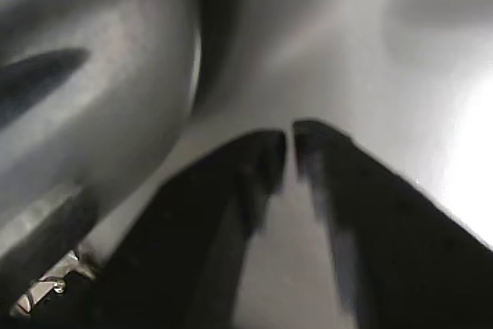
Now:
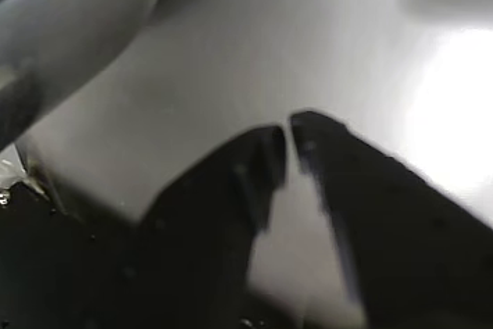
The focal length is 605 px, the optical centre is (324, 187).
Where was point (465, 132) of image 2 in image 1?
[476, 219]
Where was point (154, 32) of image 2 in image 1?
[190, 138]
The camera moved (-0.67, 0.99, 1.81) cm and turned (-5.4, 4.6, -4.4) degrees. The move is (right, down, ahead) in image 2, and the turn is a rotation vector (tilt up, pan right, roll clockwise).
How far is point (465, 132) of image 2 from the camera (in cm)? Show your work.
Same point in image 1: (476, 219)
Lens distortion: small
Without the rotation = (476, 219) rotated by (5.4, -4.6, 4.4) degrees = (424, 171)
Disparity in x = 424 - 465 = -41 px
Pixels from centre = 424 - 324 = 100 px
Depth = (focal length × move right - pixels from centre × move ahead) / disparity = (605 × (-0.67) - 100 × 1.81) / (-41) = (-405.35 - 181) / (-41) = -586.35 / (-41) = 14.3 cm
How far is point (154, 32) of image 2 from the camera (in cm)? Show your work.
Same point in image 1: (190, 138)
Lens distortion: too large to triangulate
Depth ≈ 18.8 cm
